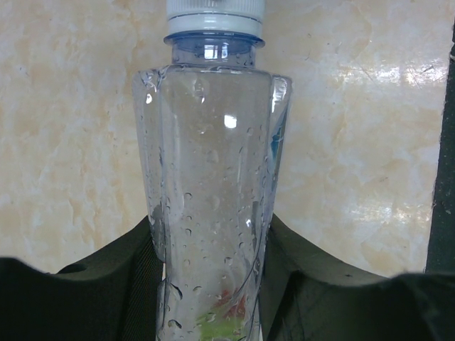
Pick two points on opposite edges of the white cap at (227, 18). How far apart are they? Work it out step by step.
True size ~ 2.9 cm
Edges: (167, 18), (262, 18)
Size in pixels = 262 - 167 = 95 px
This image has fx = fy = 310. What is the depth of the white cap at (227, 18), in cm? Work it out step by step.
Distance = focal length * true size / size in pixels = 310 * 2.9 / 95 = 9.5 cm
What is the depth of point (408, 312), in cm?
4.1
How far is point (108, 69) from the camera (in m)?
0.30
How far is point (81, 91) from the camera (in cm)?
31.6
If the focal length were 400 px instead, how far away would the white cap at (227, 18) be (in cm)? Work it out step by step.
Distance = focal length * true size / size in pixels = 400 * 2.9 / 95 = 12.2 cm
